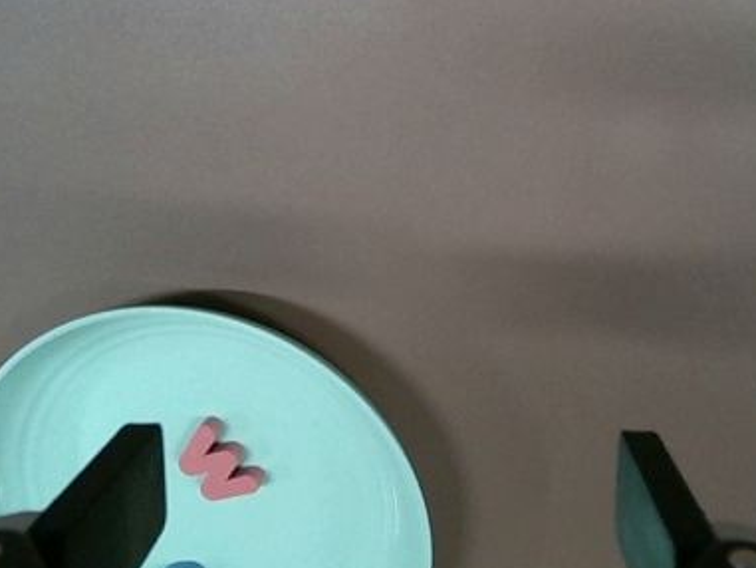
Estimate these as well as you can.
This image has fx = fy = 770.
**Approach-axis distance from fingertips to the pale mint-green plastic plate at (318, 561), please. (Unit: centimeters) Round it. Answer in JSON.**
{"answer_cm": 16}

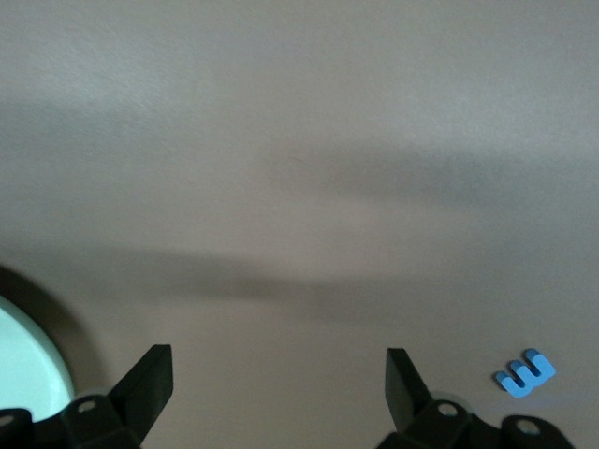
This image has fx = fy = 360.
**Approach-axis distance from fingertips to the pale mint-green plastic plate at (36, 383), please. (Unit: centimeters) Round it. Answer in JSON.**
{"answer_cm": 8}

